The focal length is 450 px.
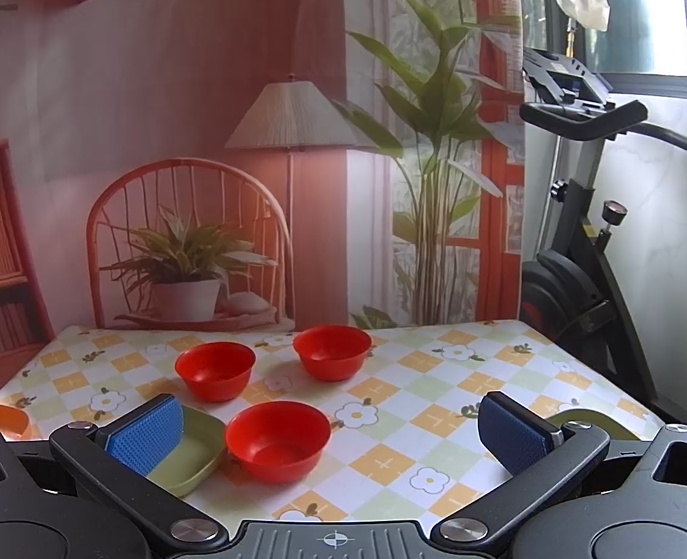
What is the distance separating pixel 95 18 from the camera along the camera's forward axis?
2.114 ft

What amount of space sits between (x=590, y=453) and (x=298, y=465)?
1.363 ft

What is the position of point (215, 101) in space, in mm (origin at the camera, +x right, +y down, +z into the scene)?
(-228, -321, 759)

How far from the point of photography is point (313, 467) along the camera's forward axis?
0.479 m

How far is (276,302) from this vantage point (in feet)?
3.094

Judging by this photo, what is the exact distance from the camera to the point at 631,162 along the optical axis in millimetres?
1018

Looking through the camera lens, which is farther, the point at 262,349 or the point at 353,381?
the point at 262,349

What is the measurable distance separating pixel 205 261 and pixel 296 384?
0.352 metres

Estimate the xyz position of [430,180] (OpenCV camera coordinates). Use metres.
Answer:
(0.175, -0.199, 0.898)

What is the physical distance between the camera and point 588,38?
1251 mm

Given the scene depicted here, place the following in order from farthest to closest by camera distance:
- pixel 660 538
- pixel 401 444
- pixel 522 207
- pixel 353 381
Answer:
pixel 522 207
pixel 353 381
pixel 401 444
pixel 660 538

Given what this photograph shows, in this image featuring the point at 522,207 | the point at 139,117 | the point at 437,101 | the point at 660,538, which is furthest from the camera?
the point at 522,207

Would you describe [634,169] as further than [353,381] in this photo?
Yes

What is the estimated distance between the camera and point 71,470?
6.9cm

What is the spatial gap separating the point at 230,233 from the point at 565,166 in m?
1.026

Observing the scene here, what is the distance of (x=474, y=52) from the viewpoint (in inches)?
32.48

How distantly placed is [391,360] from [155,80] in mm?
639

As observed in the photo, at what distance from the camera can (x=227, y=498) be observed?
1.446 ft

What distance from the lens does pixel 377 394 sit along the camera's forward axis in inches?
24.95

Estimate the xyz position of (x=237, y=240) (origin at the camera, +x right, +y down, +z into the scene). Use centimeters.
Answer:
(-20.5, -7.5, 87.4)

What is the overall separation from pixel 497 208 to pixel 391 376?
0.466m

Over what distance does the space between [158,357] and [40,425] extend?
0.808ft

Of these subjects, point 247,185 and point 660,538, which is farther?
point 247,185
